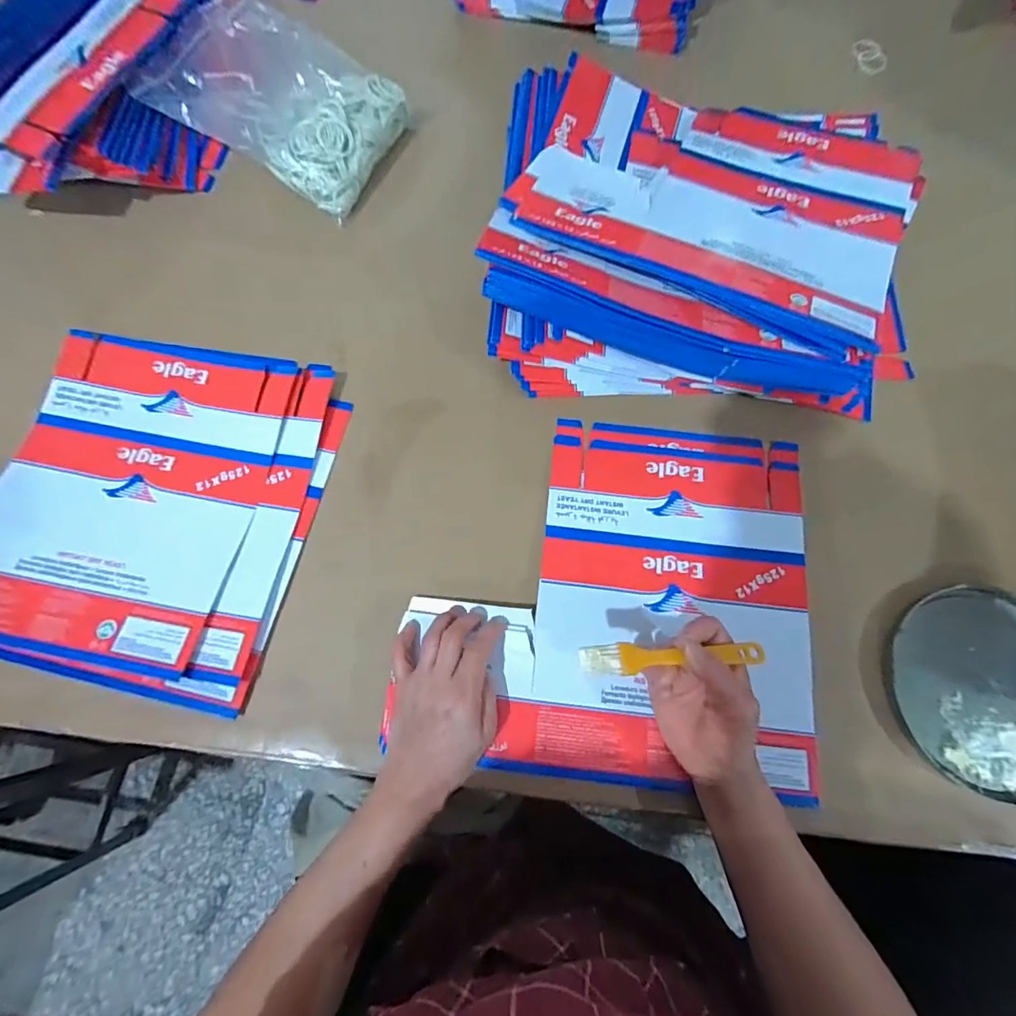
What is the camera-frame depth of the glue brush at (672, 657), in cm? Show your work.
Edge pixels: (580, 659), (765, 659)
Physical span parallel to the image plane ~ 13.2 cm
Span in the image = 765 - 580 = 185 px
Focal length ~ 480 px
Depth = focal length * physical span / span in the image = 480 * 13.2 / 185 = 34.2 cm
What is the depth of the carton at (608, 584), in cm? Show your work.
Edge pixels: (401, 620), (810, 617)
Physical span parallel to the image plane ~ 36.4 cm
Span in the image = sqrt((810 - 401)**2 + (620 - 617)**2) = 409 px
Depth = focal length * physical span / span in the image = 480 * 36.4 / 409 = 42.7 cm
